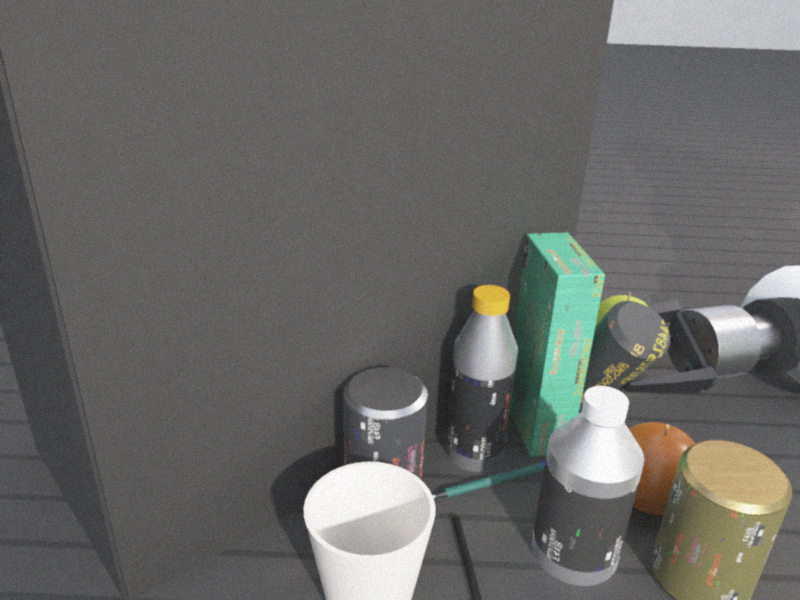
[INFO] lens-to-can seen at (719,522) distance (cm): 48
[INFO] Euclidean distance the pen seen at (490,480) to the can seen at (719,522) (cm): 20
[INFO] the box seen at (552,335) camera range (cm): 60
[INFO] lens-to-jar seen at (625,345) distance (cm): 61
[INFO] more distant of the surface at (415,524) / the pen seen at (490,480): pen seen at (490,480)
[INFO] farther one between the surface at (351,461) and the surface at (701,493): surface at (351,461)
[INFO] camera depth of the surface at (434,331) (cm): 63
